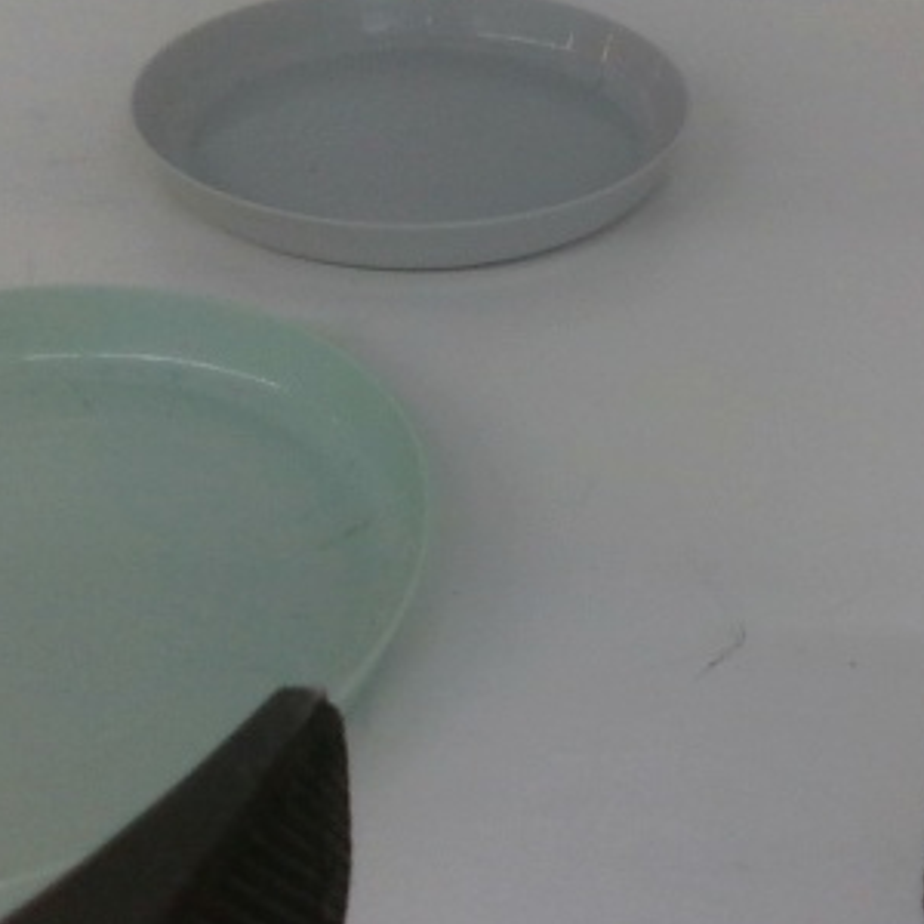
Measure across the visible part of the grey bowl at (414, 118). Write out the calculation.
Real span ≈ 18.6 cm
Edge pixels: (133, 126), (682, 126)
Apparent span = 682 - 133 = 549 px
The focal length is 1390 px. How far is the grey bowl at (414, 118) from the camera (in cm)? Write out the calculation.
Distance from the camera = focal length * real span / apparent span = 1390 * 18.6 / 549 = 47.1 cm
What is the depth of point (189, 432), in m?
0.352
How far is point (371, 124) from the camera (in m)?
0.500
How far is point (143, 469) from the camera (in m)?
0.341
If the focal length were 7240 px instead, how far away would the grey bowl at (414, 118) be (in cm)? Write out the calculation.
Distance from the camera = focal length * real span / apparent span = 7240 * 18.6 / 549 = 245.3 cm
